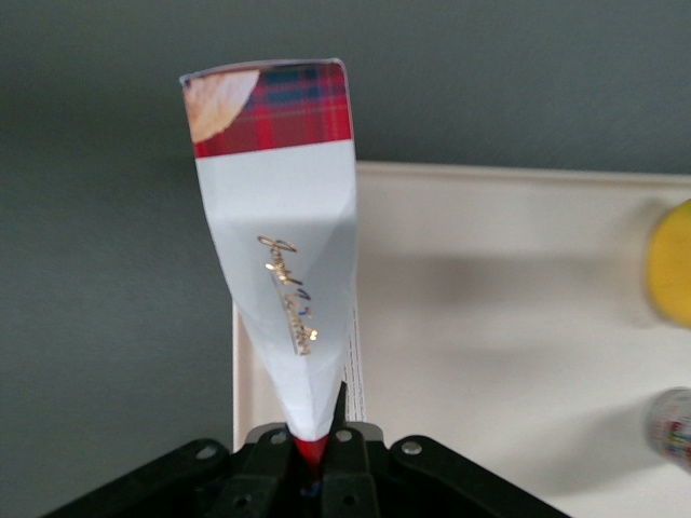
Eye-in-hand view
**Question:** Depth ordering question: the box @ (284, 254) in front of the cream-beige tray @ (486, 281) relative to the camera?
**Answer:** yes

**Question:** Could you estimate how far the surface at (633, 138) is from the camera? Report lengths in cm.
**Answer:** 28.0 centimeters

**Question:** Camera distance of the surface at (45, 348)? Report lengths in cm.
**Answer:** 24.7 centimeters

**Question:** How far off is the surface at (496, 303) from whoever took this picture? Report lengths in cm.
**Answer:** 27.5 centimeters

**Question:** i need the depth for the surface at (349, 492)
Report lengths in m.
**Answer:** 0.086 meters

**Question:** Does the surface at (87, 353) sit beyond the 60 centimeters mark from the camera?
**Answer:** no

